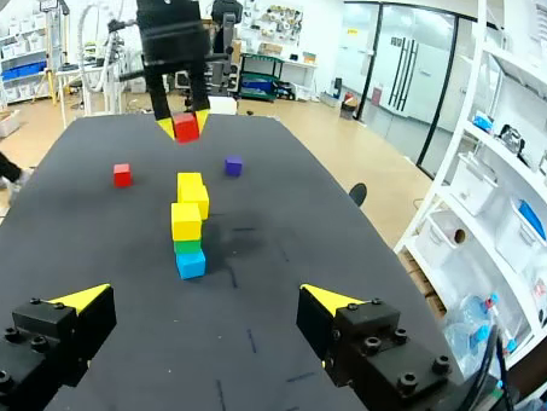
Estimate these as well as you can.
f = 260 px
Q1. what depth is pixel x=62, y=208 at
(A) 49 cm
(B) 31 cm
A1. (B) 31 cm

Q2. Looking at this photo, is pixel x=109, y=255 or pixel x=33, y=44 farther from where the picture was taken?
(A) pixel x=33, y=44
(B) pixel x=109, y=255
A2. (A) pixel x=33, y=44

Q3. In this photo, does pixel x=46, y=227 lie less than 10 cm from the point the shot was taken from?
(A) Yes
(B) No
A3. (B) No

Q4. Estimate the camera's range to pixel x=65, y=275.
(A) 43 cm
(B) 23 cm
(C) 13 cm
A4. (B) 23 cm

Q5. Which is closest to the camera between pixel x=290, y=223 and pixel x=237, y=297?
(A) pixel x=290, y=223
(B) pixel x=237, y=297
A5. (B) pixel x=237, y=297

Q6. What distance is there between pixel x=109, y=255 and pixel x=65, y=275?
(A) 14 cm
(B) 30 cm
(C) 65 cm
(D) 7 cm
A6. (D) 7 cm

